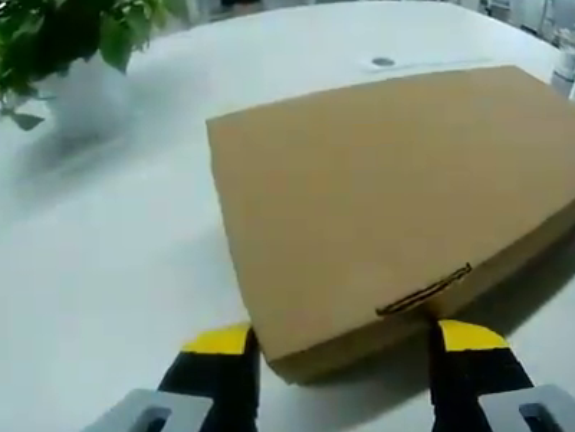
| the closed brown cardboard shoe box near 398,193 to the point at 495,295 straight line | 126 mm. |
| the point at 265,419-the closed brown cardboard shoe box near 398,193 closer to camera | The closed brown cardboard shoe box near 398,193. |
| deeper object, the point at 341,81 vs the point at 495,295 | The point at 341,81. |
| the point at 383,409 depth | 142 mm. |
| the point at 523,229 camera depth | 100 mm. |
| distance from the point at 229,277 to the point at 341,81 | 321 mm. |
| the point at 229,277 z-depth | 217 mm. |
